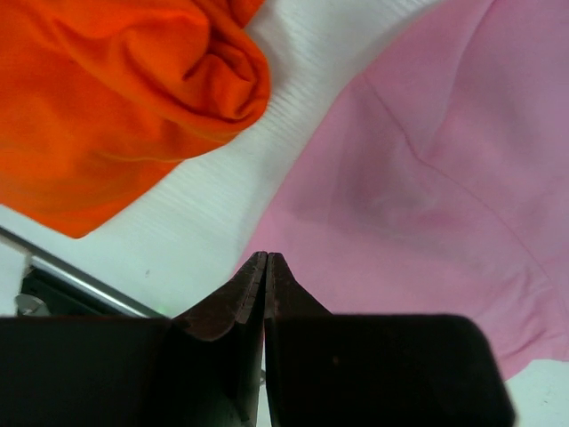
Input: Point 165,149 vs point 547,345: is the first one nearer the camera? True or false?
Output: true
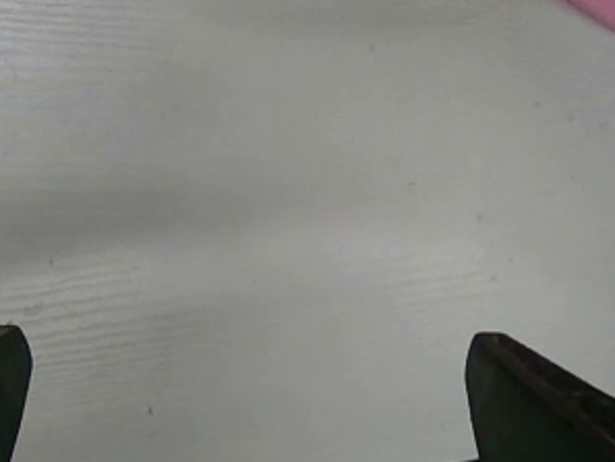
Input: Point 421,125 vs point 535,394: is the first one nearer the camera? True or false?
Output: false
